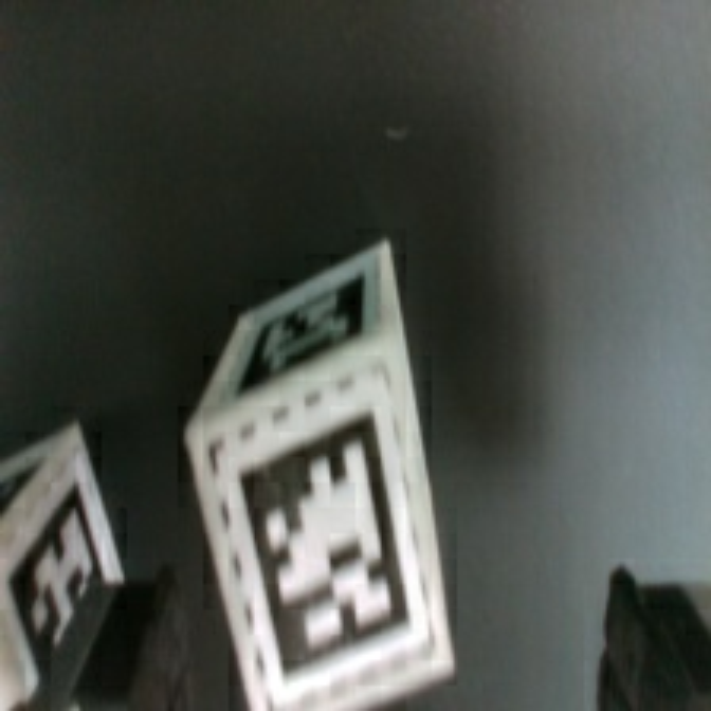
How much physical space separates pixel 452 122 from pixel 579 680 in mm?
75

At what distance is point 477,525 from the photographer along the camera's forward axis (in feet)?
0.348

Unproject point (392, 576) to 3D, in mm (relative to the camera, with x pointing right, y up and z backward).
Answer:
(5, -19, -75)

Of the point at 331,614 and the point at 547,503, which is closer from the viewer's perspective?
the point at 331,614

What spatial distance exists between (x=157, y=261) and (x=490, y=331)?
0.214 feet

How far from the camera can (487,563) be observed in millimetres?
107

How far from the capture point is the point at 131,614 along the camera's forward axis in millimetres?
72

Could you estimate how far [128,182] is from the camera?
3.73 inches

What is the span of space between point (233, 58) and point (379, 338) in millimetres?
44

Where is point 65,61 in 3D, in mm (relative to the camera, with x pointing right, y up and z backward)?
(-54, 29, -91)

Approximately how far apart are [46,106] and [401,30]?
0.215ft

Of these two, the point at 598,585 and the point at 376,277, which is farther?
the point at 598,585

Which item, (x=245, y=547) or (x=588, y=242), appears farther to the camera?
(x=588, y=242)

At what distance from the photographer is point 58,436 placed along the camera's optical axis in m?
0.102

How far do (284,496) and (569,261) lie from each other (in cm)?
6.0

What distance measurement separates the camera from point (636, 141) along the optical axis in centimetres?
9.2

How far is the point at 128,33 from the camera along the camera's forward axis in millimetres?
90

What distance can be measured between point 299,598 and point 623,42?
77 millimetres

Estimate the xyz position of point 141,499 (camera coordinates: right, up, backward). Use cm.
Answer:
(-4.6, -1.8, -10.6)

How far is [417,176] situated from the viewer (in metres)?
0.094

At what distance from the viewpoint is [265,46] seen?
0.090 metres
